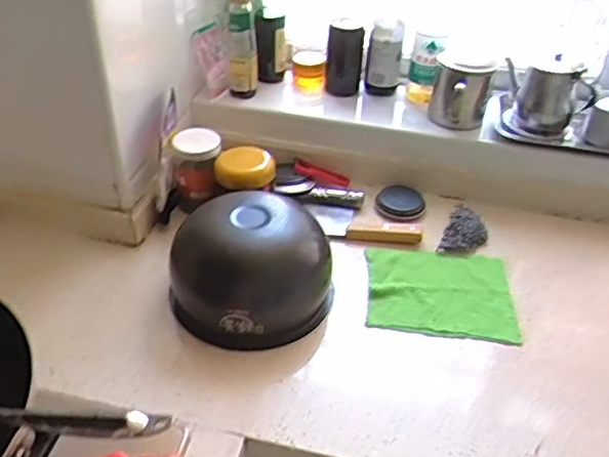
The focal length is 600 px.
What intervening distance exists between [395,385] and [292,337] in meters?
0.14

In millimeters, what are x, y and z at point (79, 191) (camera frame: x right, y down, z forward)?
(-342, -57, 916)

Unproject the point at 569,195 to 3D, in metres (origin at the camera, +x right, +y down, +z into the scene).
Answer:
(0.437, -0.055, 0.995)

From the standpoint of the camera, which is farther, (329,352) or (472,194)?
(472,194)

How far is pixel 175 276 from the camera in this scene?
77.2 cm

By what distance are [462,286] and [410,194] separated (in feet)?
0.75

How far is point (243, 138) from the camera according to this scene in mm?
1087

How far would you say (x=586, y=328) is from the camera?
0.83 metres

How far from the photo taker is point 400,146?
3.298ft

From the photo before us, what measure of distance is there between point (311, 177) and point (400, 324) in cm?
32.7

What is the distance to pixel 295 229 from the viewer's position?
78.3 centimetres

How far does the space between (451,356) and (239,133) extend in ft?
1.80

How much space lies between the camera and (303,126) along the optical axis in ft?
3.42

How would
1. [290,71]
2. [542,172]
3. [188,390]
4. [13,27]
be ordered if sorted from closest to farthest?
[188,390]
[13,27]
[542,172]
[290,71]

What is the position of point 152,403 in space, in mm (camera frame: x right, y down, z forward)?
(-175, 201, 694)

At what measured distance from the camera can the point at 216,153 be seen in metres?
0.93

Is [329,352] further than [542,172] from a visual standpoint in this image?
No

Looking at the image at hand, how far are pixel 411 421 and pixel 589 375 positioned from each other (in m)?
0.25

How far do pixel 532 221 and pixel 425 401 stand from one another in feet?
1.42

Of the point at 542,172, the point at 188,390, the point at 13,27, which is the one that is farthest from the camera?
the point at 542,172

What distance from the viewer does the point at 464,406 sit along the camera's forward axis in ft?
2.39

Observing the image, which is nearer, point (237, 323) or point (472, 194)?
point (237, 323)

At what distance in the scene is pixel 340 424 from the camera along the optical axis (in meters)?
0.69
